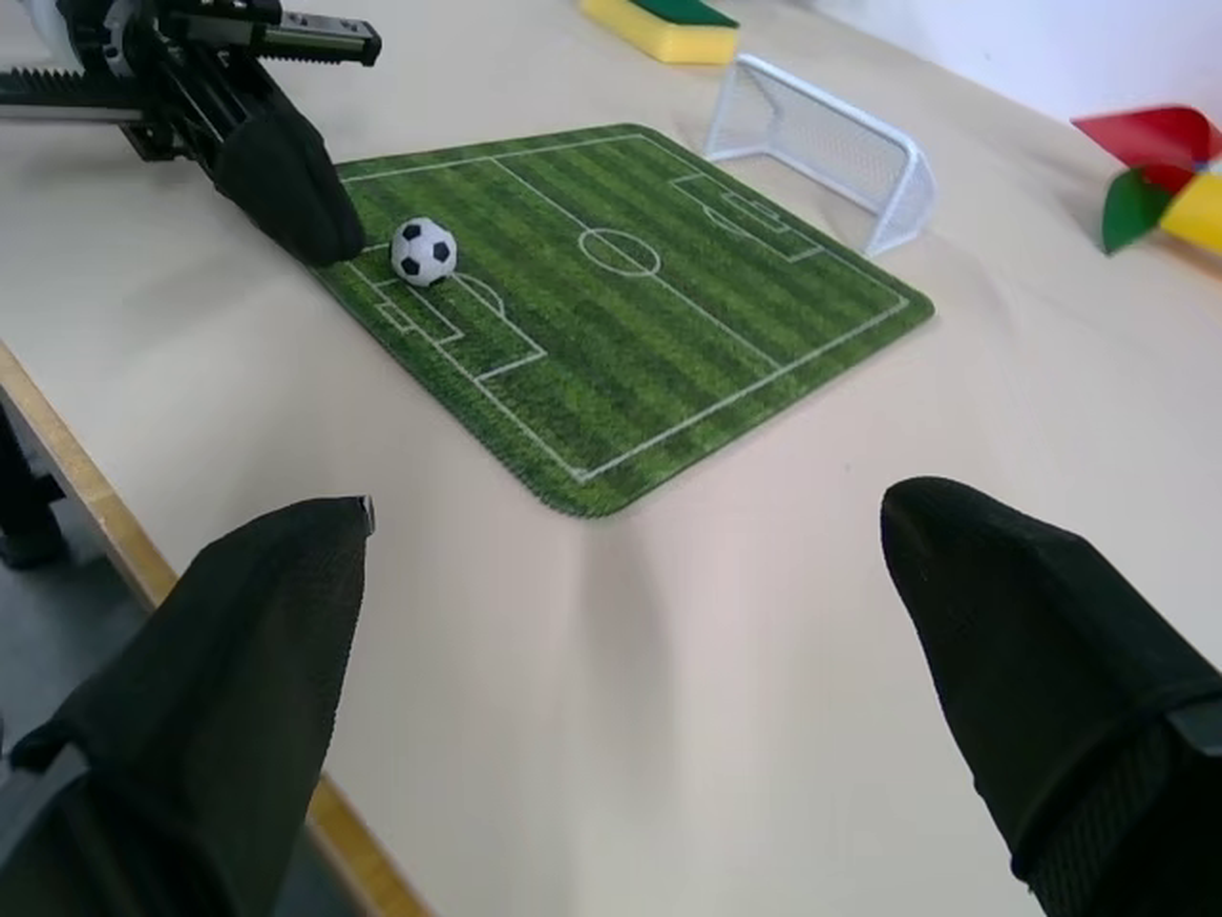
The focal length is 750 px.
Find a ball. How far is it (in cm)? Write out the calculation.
Location: (426, 249)
Edge pixels: (423, 218), (423, 287)
Size in pixels = 287 - 218 = 69 px
True size ≈ 2.2 cm
Depth = focal length · true size / size in pixels = 750 · 2.2 / 69 = 23.9 cm
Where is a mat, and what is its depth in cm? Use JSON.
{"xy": [669, 323], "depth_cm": 27.9}
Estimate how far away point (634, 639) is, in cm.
18.1
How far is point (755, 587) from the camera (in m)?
0.200
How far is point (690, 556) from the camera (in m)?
0.203
